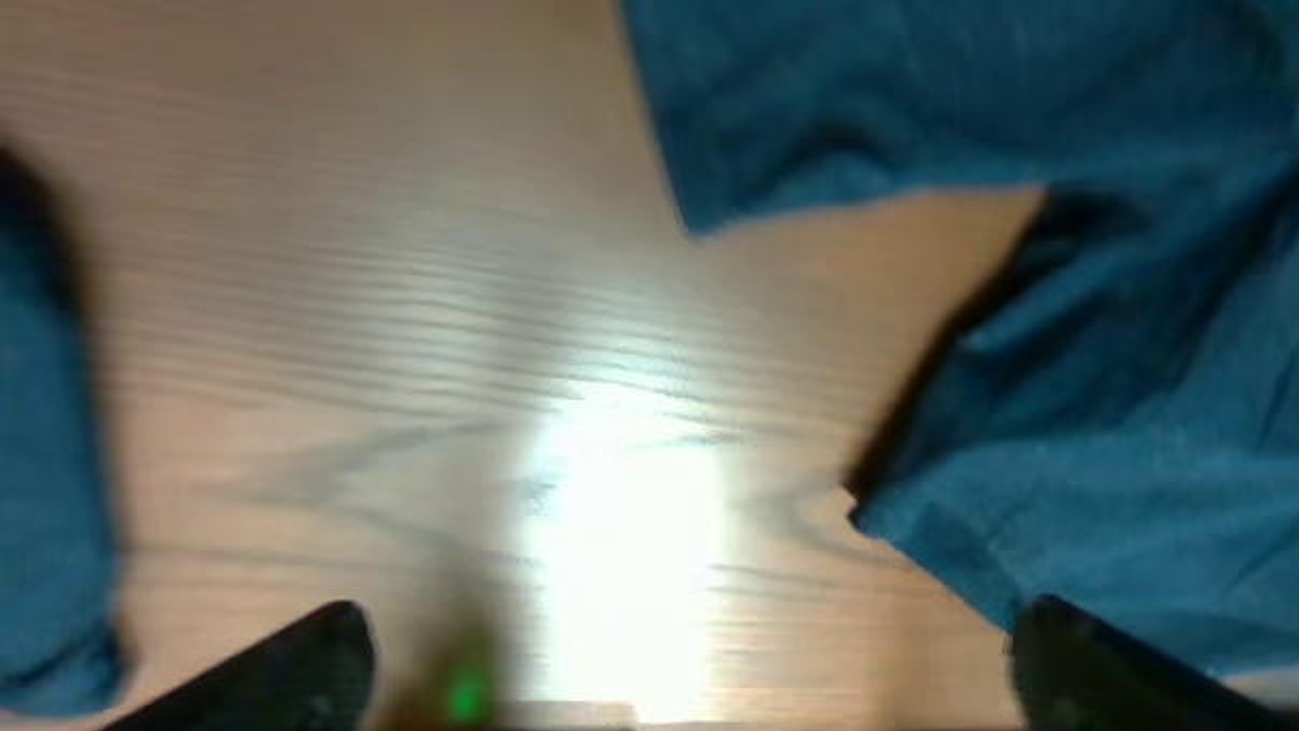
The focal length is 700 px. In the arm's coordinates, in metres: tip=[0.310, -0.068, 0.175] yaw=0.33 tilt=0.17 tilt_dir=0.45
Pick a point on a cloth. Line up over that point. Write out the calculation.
Cloth: pixel (59, 663)
Going straight down, the gripper lands at: (608, 268)
Offset right in the picture ≈ -0.228 m
Offset up in the picture ≈ -0.151 m
Picture right, in the arm's axes = (cos(yaw), sin(yaw)) = (cos(0.33), sin(0.33)) = (0.946, 0.324)
Picture up, in the arm's axes = (-sin(yaw), cos(yaw)) = (-0.324, 0.946)
Move = offset right × picture right + offset up × picture up = -0.228 × (0.946, 0.324) + (-0.151) × (-0.324, 0.946) = (-0.167, -0.217) m
New position = tip + move = (0.310, -0.068) + (-0.167, -0.217) = (0.143, -0.285) m
Distance to move = √((-0.167)² + (-0.217)²) = 0.274 m
Already lined up (within 0.02 m)? 0.274 ≥ 0.02, so no
